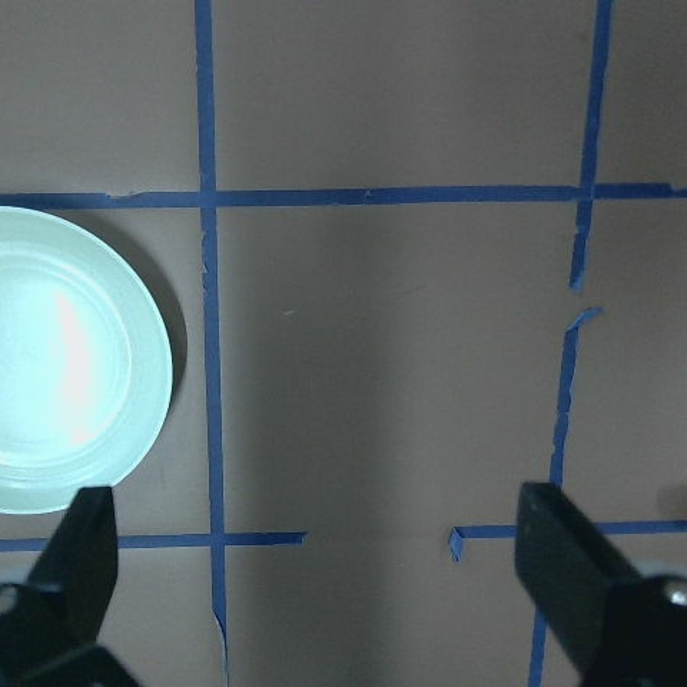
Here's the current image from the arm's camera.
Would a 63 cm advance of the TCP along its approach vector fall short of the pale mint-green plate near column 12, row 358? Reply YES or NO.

NO

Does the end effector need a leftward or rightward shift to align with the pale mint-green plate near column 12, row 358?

It's left for the pale mint-green plate near column 12, row 358.

